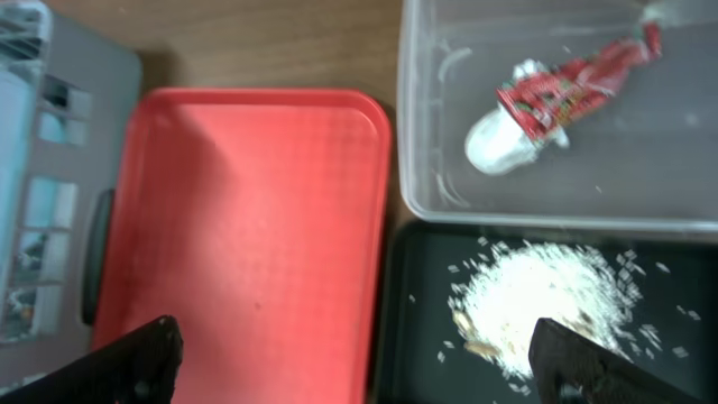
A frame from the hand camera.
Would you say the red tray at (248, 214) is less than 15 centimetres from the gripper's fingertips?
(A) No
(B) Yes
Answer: (A)
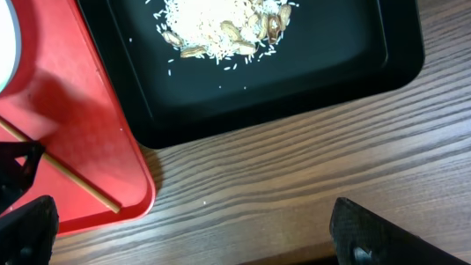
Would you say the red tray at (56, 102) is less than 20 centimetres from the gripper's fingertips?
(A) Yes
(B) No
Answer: (B)
